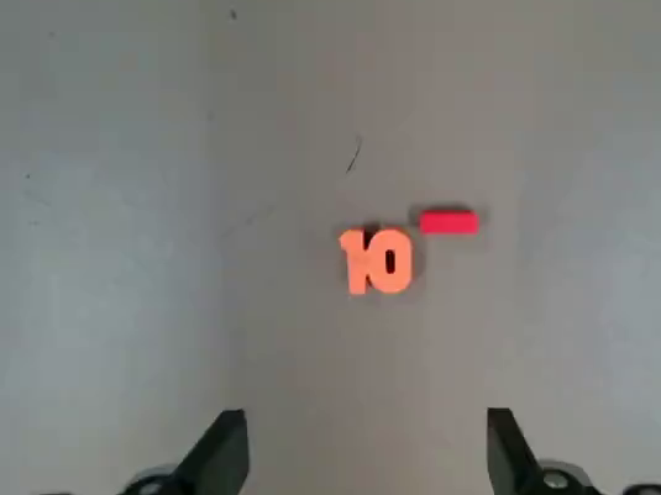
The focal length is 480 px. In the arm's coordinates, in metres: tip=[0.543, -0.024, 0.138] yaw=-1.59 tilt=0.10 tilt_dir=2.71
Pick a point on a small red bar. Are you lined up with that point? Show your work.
Small red bar: at (449, 222)
Spot straight below the gripper: (391, 297)
Offset right in the picture ≈ 0.032 m
Offset up in the picture ≈ 0.046 m
Picture right, in the arm's axes = (cos(yaw), sin(yaw)) = (cos(-1.59), sin(-1.59)) = (-0.019, -1.000)
Picture up, in the arm's axes = (-sin(yaw), cos(yaw)) = (1.000, -0.019)
Move = offset right * picture right + offset up * picture up = 0.032 * (-0.019, -1.000) + 0.046 * (1.000, -0.019) = (0.045, -0.033) m
Goal = tip + move = (0.543, -0.024) + (0.045, -0.033) = (0.588, -0.057) m
Distance to move = sqrt(0.045^2 + (-0.033)^2) = 0.056 m
Lined up (within 0.02 m)? 0.056 >= 0.02, so no
